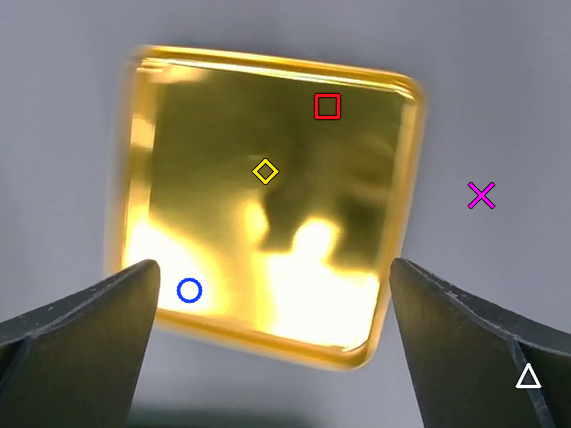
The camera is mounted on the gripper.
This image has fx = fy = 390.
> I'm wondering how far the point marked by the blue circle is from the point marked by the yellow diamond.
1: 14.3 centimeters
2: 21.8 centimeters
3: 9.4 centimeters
3: 9.4 centimeters
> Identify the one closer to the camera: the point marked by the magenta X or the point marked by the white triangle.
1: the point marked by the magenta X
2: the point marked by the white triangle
2: the point marked by the white triangle
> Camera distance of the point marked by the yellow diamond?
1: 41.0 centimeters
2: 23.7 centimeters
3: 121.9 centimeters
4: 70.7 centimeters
2: 23.7 centimeters
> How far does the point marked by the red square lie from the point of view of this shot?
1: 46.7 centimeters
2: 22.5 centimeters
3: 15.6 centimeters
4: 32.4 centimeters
2: 22.5 centimeters
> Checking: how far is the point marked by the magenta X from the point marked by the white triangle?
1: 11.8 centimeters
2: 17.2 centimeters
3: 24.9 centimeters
2: 17.2 centimeters
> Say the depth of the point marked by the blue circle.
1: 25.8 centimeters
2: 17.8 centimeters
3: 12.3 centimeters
1: 25.8 centimeters
